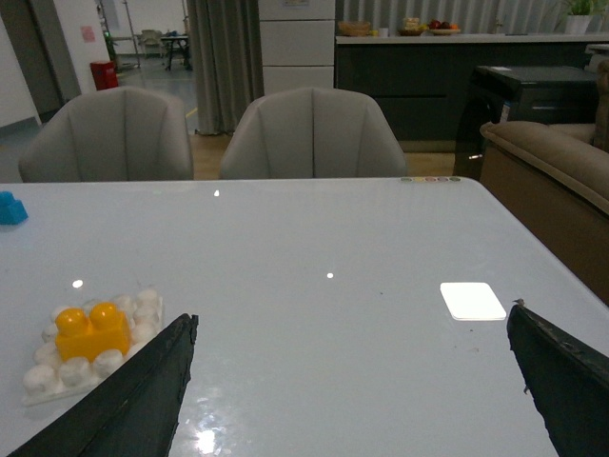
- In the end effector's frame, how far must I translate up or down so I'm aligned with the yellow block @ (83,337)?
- 207 millimeters down
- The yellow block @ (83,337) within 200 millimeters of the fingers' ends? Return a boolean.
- false
